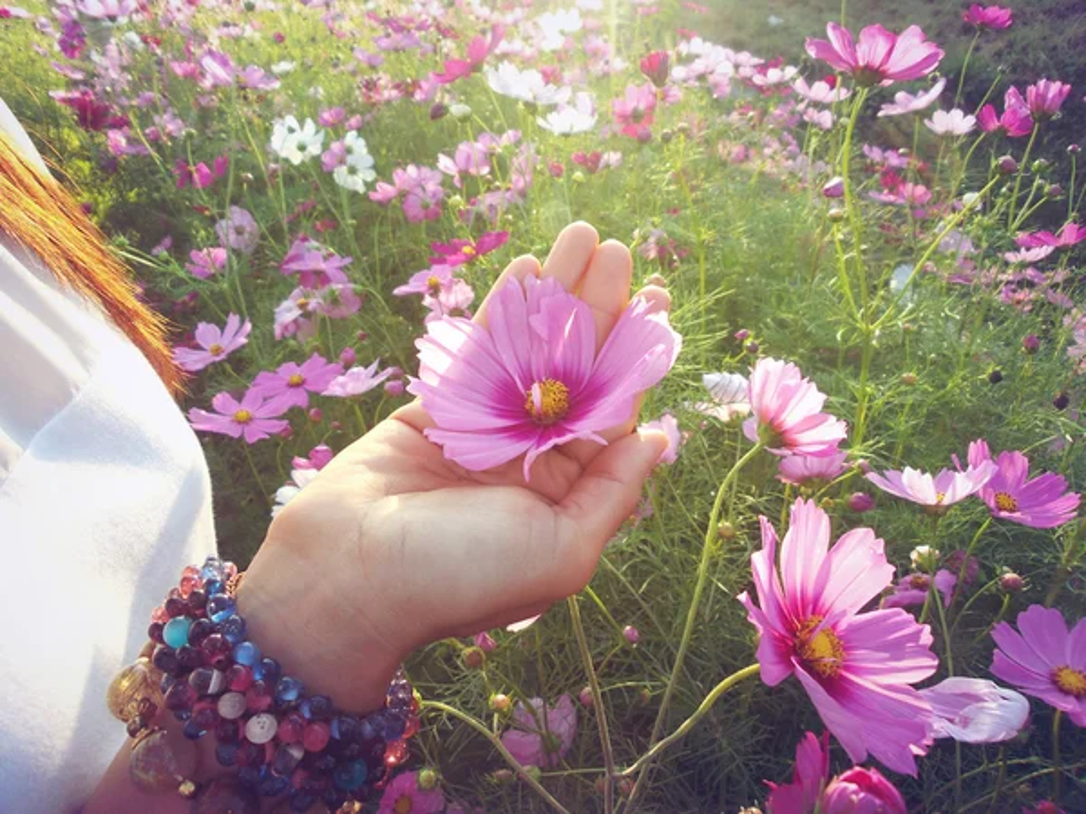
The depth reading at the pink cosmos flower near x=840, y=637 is 27.1 centimeters.
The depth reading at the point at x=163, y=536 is 32.3 centimeters.
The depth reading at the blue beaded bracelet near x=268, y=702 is 27.5 centimeters.
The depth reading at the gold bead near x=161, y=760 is 27.3 centimeters.
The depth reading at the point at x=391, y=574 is 27.7 centimeters.
